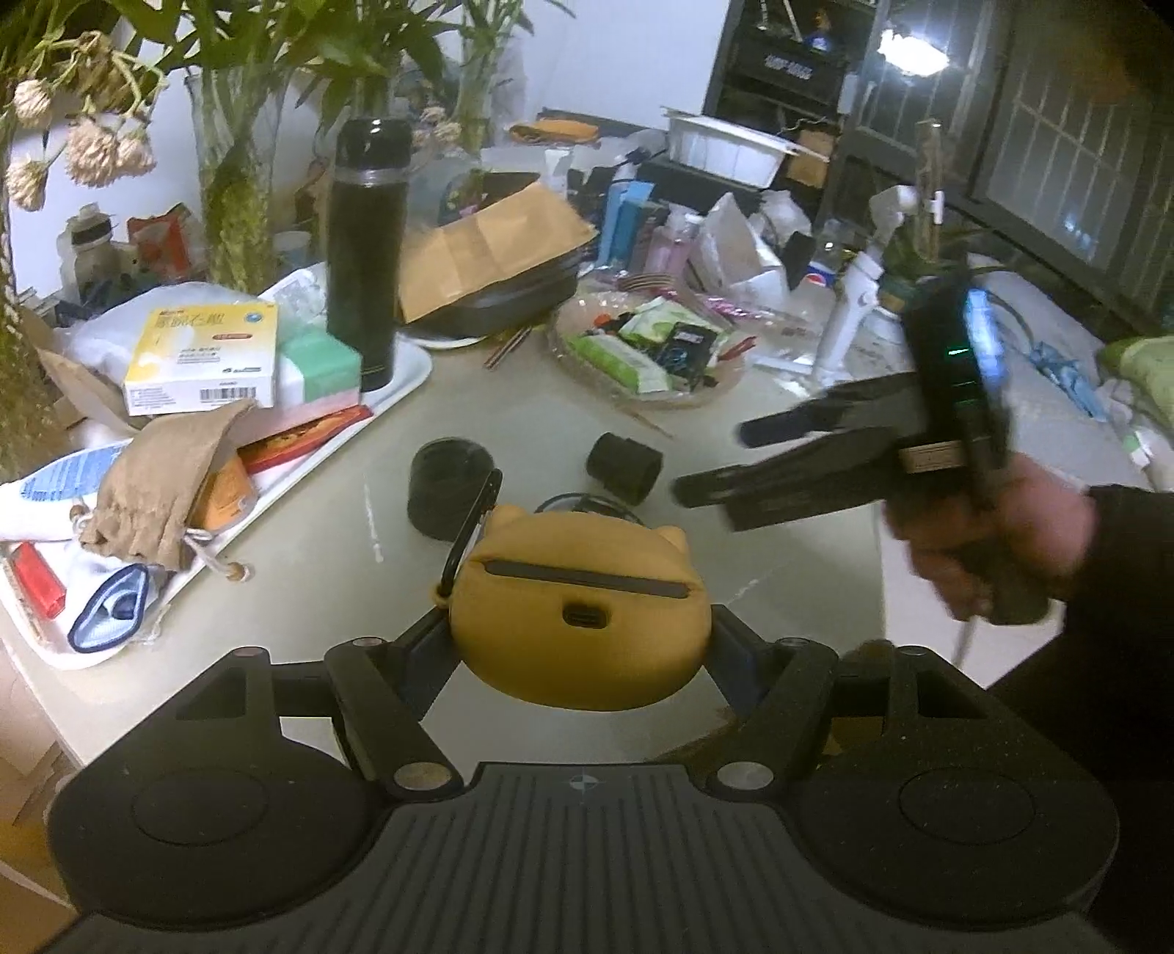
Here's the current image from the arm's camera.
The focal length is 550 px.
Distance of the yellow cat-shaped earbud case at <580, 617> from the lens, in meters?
Approximately 0.116 m.
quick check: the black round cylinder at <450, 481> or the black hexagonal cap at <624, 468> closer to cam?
The black round cylinder.
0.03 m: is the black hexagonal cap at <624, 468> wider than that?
Yes.
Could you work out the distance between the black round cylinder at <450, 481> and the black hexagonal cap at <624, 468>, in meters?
Approximately 0.137 m.
